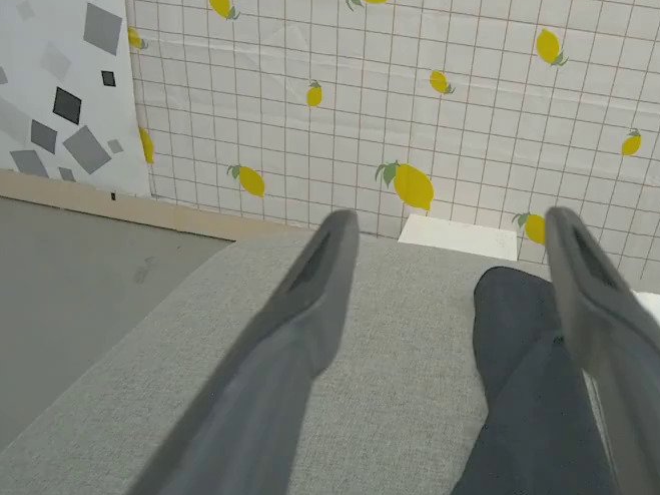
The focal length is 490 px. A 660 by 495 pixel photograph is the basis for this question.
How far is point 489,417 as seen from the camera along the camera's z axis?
0.940 ft

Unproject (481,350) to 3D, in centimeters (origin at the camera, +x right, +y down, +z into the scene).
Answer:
(10.3, 7.1, 33.4)

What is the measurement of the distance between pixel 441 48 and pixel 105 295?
0.792 meters

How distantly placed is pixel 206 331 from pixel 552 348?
243 millimetres

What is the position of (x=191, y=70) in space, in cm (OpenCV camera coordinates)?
(-26.9, -34.9, 99.9)

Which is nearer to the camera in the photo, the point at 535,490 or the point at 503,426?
the point at 535,490

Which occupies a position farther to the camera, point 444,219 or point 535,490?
point 444,219

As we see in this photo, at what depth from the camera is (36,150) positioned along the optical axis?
1232mm

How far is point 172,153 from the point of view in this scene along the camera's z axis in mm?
1113

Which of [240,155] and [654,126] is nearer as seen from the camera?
[654,126]

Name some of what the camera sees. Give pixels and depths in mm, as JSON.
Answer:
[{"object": "lemon-patterned panel", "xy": [442, 46], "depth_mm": 817}]

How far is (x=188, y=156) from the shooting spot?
1104mm

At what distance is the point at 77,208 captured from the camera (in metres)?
1.286

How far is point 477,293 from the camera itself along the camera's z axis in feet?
1.298

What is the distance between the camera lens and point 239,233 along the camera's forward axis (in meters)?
1.166

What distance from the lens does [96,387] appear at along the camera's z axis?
0.335 meters

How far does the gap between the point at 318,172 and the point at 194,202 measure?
0.309m

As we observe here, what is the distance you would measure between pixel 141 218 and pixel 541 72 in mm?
940
